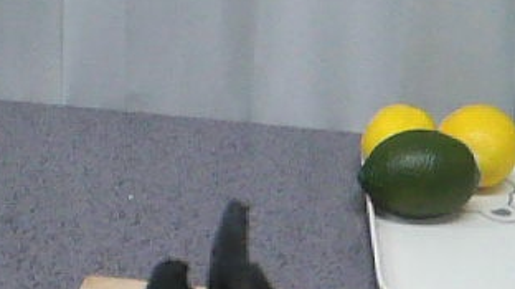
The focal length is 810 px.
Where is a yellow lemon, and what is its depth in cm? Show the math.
Pixel: (487, 131)
Edge pixels: (463, 106), (509, 171)
Span in the image = √((509 - 463)² + (171 - 106)²) = 80 px
True span ≈ 6.6 cm
Distance from the camera = focal length · true span / span in the image = 810 · 6.6 / 80 = 66.8 cm
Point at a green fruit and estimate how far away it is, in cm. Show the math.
Pixel: (421, 174)
Edge pixels: (359, 173), (479, 173)
Span in the image = 479 - 359 = 120 px
True span ≈ 8.7 cm
Distance from the camera = focal length · true span / span in the image = 810 · 8.7 / 120 = 58.7 cm
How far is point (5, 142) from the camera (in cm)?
71.7
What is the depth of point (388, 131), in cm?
66.3
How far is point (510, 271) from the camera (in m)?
0.56
